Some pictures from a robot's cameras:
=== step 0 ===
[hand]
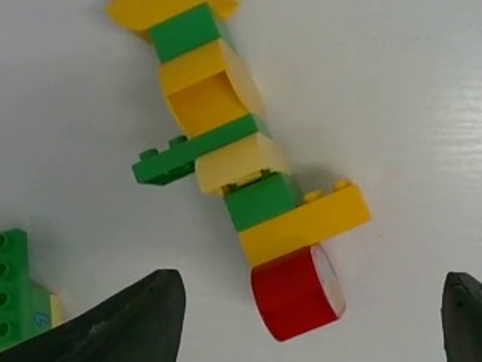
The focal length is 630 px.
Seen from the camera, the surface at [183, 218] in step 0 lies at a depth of 360mm.
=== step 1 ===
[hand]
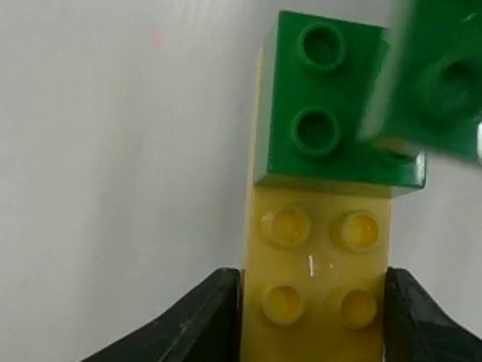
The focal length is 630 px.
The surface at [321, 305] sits 132mm from the camera.
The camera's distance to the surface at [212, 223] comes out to 278mm.
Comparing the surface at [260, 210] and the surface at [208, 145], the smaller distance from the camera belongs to the surface at [260, 210].
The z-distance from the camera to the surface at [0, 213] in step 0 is 377mm.
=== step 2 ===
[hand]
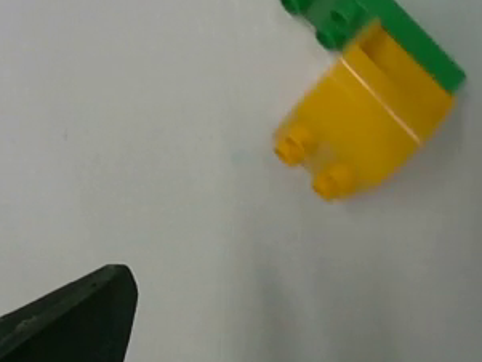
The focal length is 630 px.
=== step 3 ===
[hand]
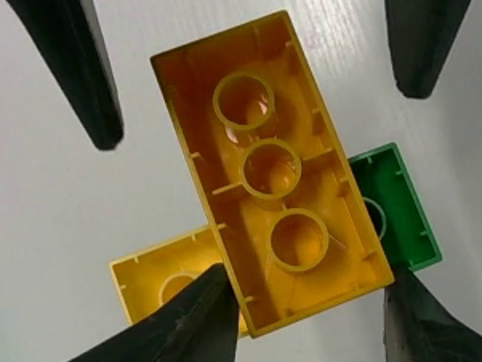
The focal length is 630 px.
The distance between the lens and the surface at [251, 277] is 139mm.
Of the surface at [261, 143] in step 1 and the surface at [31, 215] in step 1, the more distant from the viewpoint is the surface at [31, 215] in step 1.
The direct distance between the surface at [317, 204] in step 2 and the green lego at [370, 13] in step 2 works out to 80mm.
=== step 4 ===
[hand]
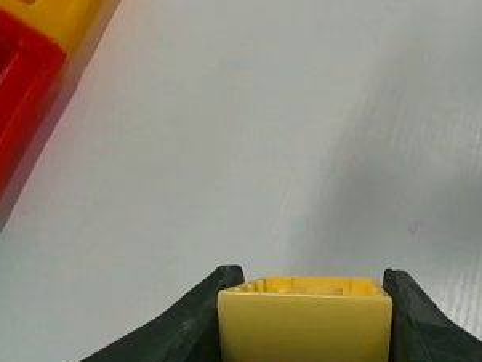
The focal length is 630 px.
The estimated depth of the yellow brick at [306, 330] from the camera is 111mm.
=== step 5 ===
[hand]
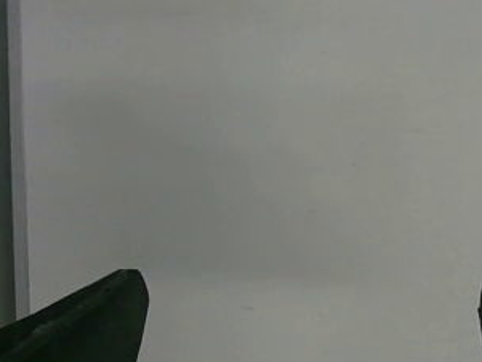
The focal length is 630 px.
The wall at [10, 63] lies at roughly 365mm from the camera.
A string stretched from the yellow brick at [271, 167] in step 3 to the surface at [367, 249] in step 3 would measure 29mm.
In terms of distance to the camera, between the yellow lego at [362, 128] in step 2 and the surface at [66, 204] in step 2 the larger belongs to the surface at [66, 204] in step 2.
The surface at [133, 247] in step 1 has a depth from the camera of 279mm.
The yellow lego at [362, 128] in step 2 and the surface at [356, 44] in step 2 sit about 23mm from each other.
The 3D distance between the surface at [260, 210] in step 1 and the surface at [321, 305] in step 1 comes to 24mm.
